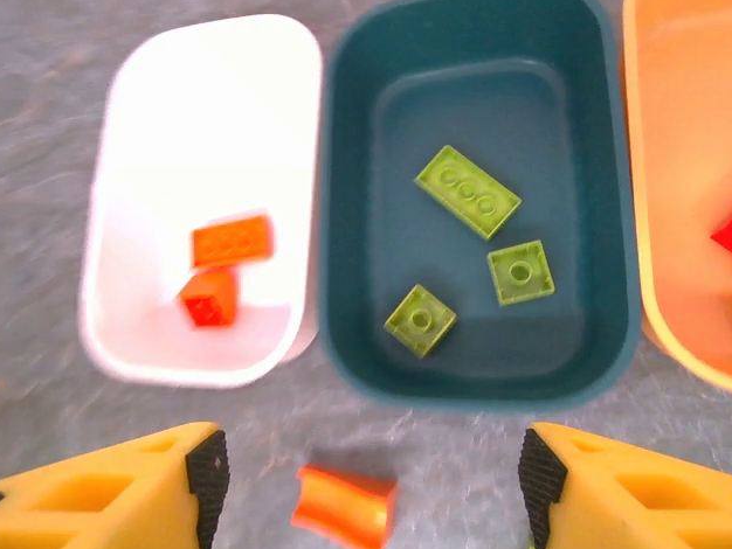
Query: Where along the depth axis is the orange bin located at x=677, y=136, counting from the camera? Measure in inches. Digits only.
Result: 11
Query: How far away from the viewer does the spot at x=157, y=345 sit? Measure in inches. Digits only.
Result: 13
Query: How far does the camera sit from the spot at x=139, y=80? Measure in inches. Digits only.
Result: 13
Query: What's the depth to the spot at x=16, y=282? Measure in inches. Digits only.
Result: 16
Query: Report the point-to-point distance between the orange bin located at x=677, y=136 and the spot at x=139, y=80. Measure in inches. Digits only.
Result: 15
